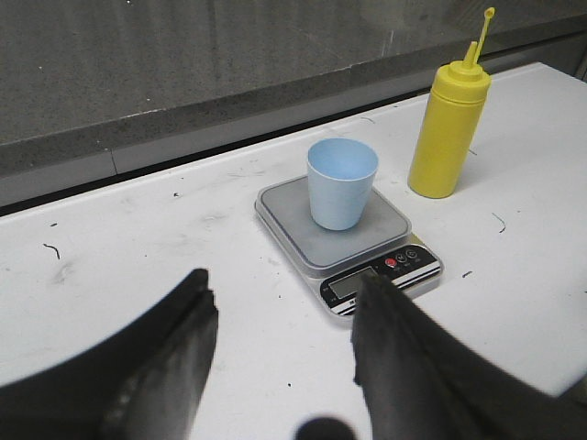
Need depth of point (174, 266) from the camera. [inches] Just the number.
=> 20
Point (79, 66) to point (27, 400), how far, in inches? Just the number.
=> 25
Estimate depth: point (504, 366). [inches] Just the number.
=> 17
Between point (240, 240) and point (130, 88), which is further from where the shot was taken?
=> point (130, 88)
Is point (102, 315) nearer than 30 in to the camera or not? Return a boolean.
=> True
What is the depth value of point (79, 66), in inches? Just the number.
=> 23
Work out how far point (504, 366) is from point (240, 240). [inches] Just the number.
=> 12
